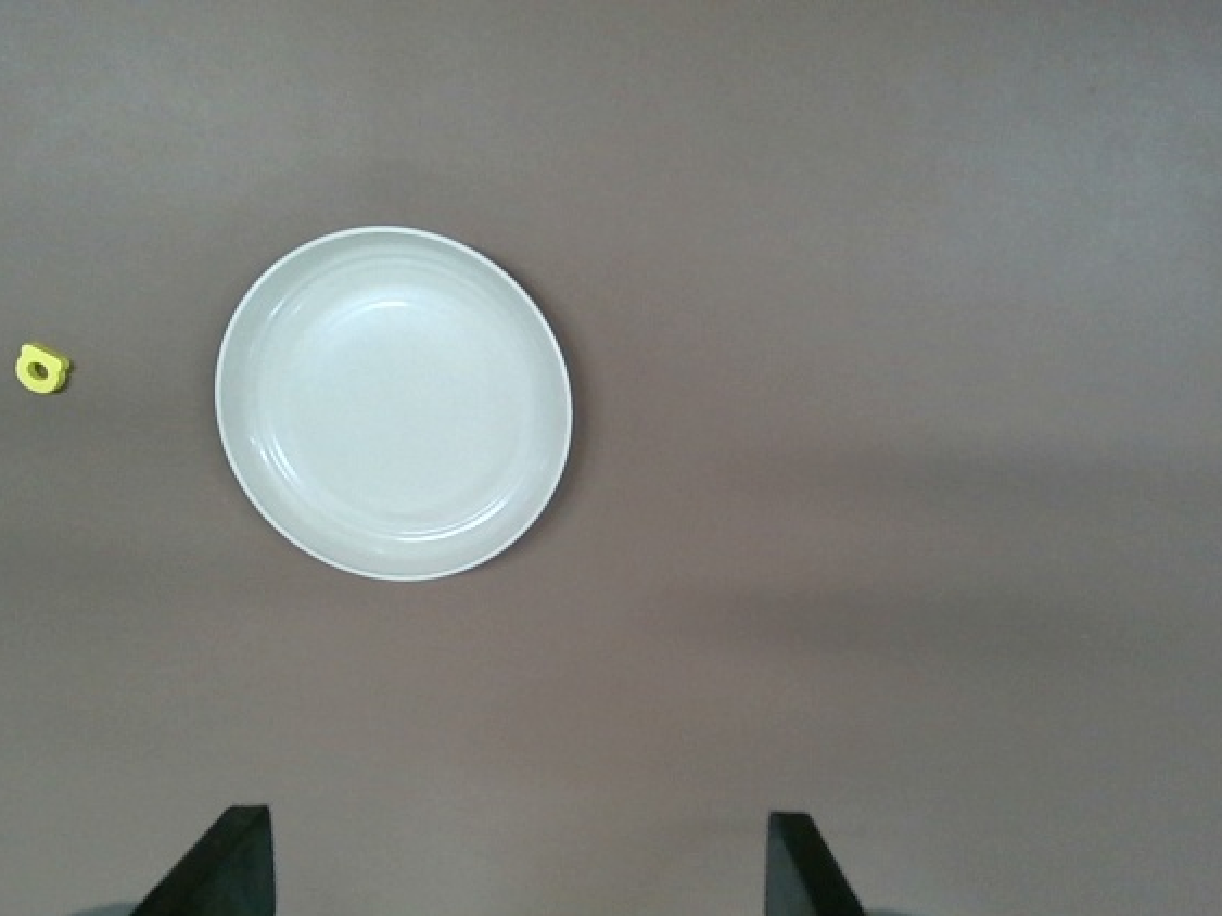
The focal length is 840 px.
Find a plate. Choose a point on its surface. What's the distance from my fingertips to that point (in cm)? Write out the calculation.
Where the fingertips would meet: at (527, 830), depth: about 16.4 cm
Plate: at (396, 396), depth: about 48.3 cm
Ahead = object depth - fingertip depth = 48.3 - 16.4 = 31.9 cm
Right of the fingertips: about -9.7 cm
Down from the fingertips: about -13.4 cm
Total distance = sqrt(ahead^2 + right^2 + down^2) = sqrt(31.9^2 + (-9.7)^2 + (-13.4)^2) = 35.9 cm
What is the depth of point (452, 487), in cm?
50.0
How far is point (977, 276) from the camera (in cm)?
46.3
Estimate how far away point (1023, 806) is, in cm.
56.9
